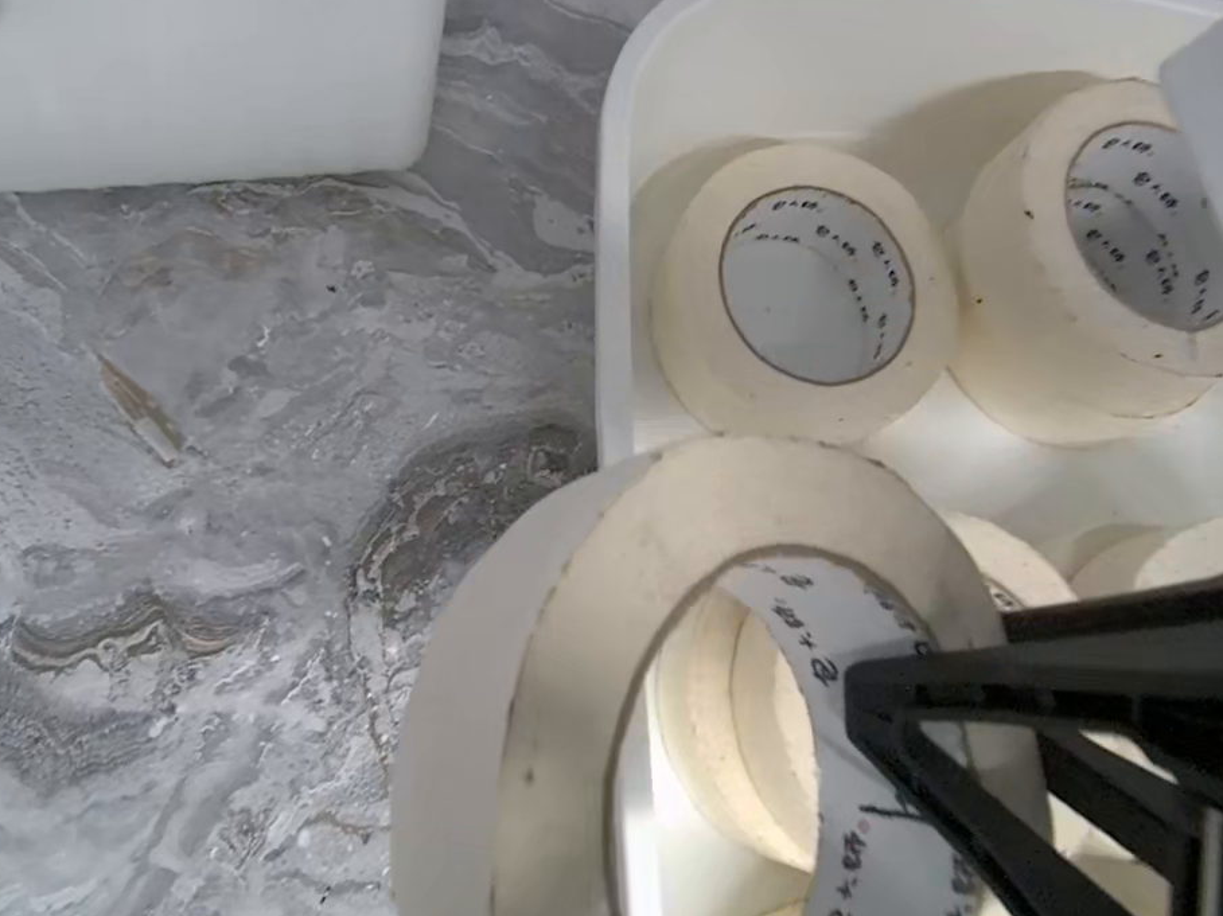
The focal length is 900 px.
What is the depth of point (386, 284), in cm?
37.1
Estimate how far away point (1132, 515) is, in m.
0.388
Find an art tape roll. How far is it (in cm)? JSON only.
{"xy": [759, 370], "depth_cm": 34.0}
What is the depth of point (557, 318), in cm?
37.6
